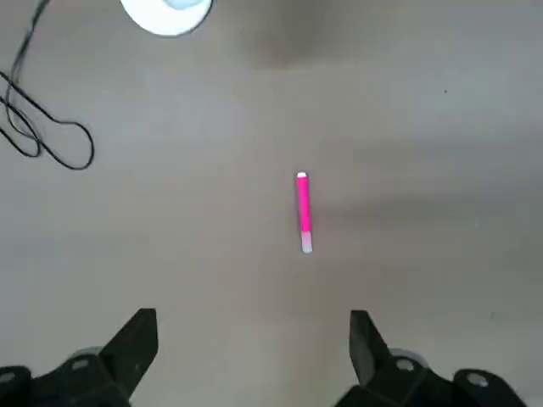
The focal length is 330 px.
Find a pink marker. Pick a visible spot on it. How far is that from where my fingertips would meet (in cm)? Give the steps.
Where the fingertips would meet: pixel (255, 314), depth: about 15.6 cm
Pink marker: pixel (304, 211), depth: about 53.8 cm
Forward = object depth - fingertip depth = 53.8 - 15.6 = 38.2 cm
Right of the fingertips: about 5.9 cm
Down from the fingertips: about -4.5 cm
Total distance = sqrt(forward^2 + right^2 + down^2) = sqrt(38.2^2 + 5.9^2 + (-4.5)^2) = 38.9 cm
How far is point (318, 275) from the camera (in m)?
0.570
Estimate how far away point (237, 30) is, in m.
0.489
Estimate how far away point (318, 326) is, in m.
0.591
